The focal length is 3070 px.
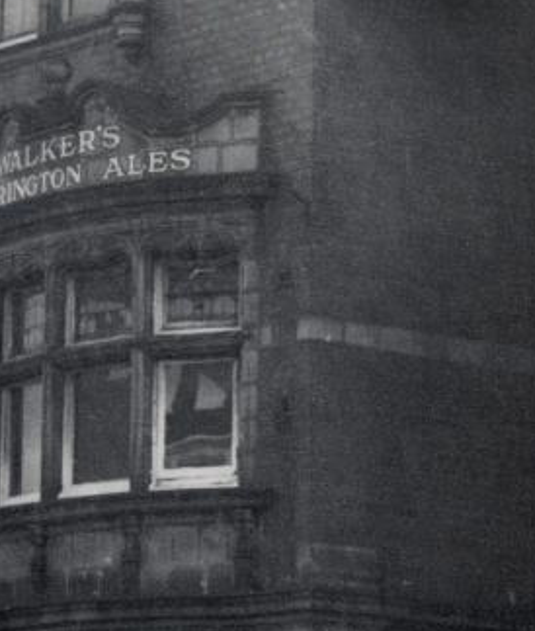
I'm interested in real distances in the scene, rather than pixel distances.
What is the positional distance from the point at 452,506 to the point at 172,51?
167 inches

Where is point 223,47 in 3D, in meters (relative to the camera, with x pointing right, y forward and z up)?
(-0.34, 23.98, 2.08)

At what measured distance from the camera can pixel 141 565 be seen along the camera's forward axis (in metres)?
23.3

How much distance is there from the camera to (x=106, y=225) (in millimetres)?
23893

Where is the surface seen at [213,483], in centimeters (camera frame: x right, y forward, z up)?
(-41, 2330, -128)

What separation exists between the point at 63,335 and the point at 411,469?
9.81ft

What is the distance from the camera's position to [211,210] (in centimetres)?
2350

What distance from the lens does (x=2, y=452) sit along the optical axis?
971 inches

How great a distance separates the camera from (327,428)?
75.0 feet

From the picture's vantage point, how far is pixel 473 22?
2435cm

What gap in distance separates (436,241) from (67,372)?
3.07 metres

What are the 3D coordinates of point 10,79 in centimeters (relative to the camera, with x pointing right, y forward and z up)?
(-214, 2557, 197)

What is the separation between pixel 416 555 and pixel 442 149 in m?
3.22

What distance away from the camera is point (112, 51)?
2468 cm

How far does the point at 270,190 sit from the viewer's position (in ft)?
76.3

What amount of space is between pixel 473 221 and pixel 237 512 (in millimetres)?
3102

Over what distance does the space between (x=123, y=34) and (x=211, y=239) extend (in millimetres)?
2014

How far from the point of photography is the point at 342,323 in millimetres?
23142
